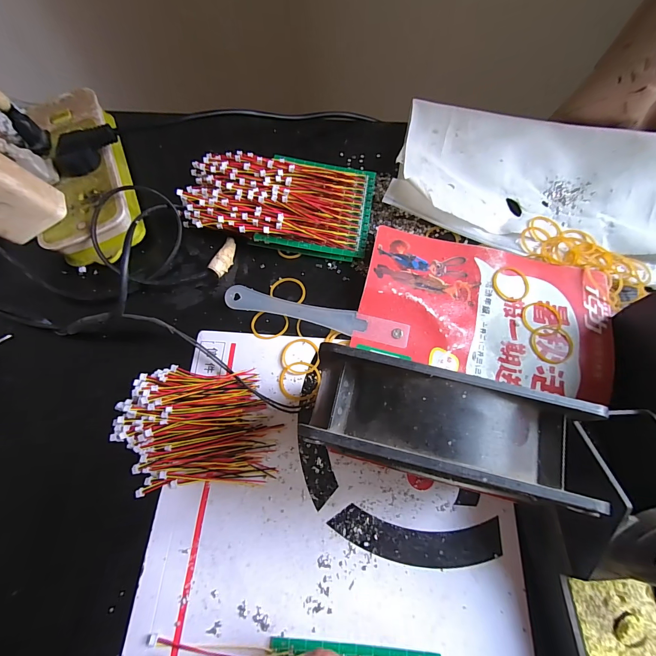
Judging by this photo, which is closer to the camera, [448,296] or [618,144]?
[448,296]

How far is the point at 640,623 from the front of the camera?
0.184 m

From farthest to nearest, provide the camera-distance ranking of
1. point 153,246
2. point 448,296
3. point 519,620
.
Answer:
point 153,246 → point 448,296 → point 519,620

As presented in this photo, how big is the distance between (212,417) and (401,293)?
0.578 ft

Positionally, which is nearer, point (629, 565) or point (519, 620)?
point (629, 565)

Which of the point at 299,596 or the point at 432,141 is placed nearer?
the point at 299,596

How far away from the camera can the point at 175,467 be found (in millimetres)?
228

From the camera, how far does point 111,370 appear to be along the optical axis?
1.139 feet

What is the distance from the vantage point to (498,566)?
0.210 metres

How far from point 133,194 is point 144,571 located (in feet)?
1.023

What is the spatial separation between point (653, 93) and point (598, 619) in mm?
434

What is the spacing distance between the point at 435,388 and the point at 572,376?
0.608 feet

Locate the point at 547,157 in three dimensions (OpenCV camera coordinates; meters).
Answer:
(0.227, -0.176, 0.336)

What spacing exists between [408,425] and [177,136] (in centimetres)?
39.7

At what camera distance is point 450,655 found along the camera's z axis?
193mm

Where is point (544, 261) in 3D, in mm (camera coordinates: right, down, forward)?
(191, -58, 287)

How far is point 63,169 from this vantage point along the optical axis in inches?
11.34

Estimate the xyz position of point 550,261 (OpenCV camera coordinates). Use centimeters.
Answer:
(19.6, -5.8, 28.7)

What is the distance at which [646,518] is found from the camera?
158 millimetres

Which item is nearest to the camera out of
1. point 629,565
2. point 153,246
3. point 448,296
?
point 629,565

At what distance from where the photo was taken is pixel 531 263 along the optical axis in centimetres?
28.6

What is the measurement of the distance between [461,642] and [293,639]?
10.1 centimetres

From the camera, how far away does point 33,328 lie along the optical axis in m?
0.285
